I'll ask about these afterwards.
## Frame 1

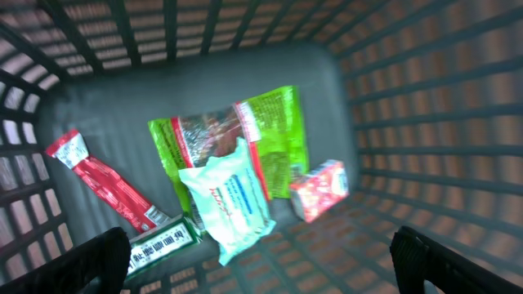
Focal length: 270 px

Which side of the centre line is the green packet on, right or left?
left
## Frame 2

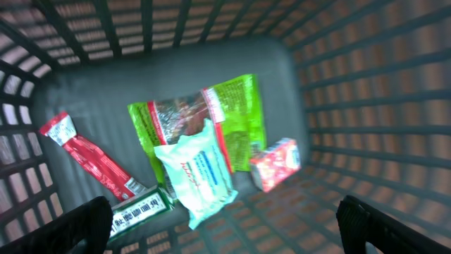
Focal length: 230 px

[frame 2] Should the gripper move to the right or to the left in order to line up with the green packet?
left
